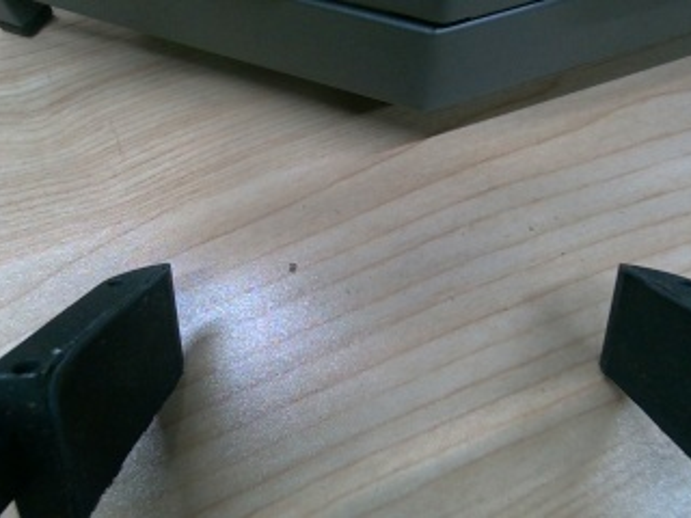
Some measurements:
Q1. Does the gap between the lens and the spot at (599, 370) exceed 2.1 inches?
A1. Yes

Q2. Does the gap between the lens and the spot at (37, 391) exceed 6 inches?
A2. No

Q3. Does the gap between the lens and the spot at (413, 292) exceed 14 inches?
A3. No

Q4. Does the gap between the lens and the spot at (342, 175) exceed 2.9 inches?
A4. Yes

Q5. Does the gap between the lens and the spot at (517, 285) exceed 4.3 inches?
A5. Yes

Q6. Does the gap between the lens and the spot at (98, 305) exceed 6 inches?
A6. No

